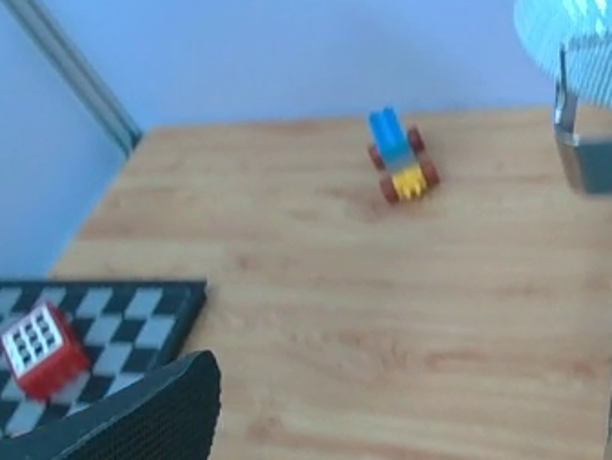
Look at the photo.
> How far into the scene is pixel (x=4, y=340), counting from the camera? I need it in centimeters. Return JSON.
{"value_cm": 88.3}
> 150 centimeters — is pixel (x=202, y=313) closer than that to the camera? Return JSON.
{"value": true}
> How far is pixel (x=304, y=159) from where the picture was taken? I need it in centimeters. Return JSON.
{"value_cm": 97.4}
> Between pixel (x=197, y=124) and pixel (x=246, y=270), which is nearer the lens? Return JSON.
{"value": "pixel (x=246, y=270)"}
